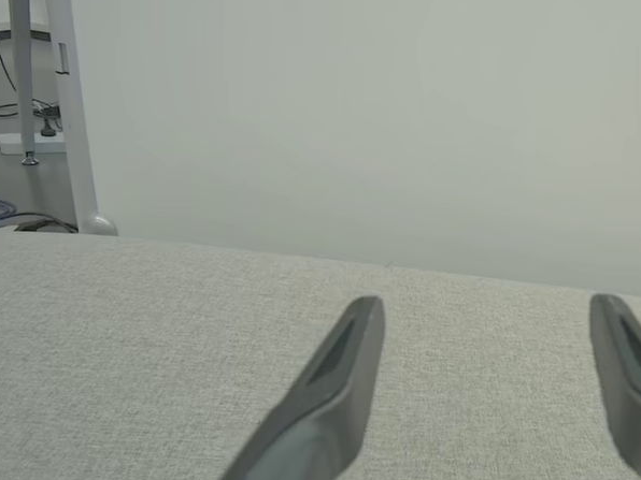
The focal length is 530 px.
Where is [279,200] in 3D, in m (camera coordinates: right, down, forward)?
(-0.049, -0.052, 0.727)

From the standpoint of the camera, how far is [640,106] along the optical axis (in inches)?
22.16

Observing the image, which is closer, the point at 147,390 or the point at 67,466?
the point at 67,466

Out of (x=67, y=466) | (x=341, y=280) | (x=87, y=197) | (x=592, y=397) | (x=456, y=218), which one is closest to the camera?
(x=67, y=466)

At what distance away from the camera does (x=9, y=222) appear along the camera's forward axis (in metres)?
1.313

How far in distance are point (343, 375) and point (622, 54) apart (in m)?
0.618

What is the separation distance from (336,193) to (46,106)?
150.4 cm

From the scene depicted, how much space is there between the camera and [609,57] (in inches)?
21.71

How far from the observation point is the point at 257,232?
2.483 ft

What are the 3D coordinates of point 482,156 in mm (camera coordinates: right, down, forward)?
(198, -107, 637)

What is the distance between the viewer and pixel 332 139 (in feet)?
2.212

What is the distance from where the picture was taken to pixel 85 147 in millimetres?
761

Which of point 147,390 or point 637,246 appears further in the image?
point 637,246

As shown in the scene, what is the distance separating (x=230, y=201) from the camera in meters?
0.746

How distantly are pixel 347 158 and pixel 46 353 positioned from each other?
0.420m

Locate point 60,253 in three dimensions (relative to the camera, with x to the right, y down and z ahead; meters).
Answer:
(-0.195, 0.012, 0.471)

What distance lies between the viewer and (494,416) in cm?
28.8

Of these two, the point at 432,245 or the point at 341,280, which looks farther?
the point at 432,245

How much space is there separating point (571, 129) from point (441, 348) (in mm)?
391

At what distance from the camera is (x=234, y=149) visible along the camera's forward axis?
2.333 feet

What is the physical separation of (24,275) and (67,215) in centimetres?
99.3

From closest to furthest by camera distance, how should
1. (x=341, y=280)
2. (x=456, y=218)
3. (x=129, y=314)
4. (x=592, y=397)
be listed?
(x=592, y=397) < (x=129, y=314) < (x=341, y=280) < (x=456, y=218)

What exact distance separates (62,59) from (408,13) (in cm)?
40.6
